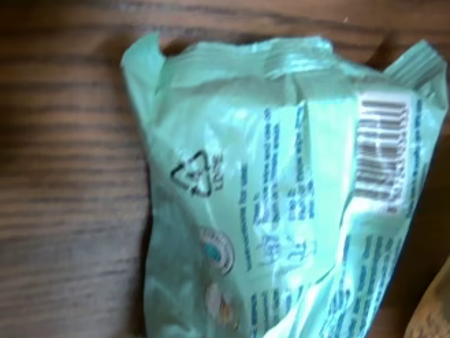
To get to the black barcode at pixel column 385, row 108, must the pale green packet move right or left in the picture?
Answer:
right
The recycling triangle marked LDPE: which way does the pale green packet have to move to get there, right or left?
Answer:
left
Is the black barcode down or up from the recycling triangle marked LDPE as it appears in the image?
Answer:
up
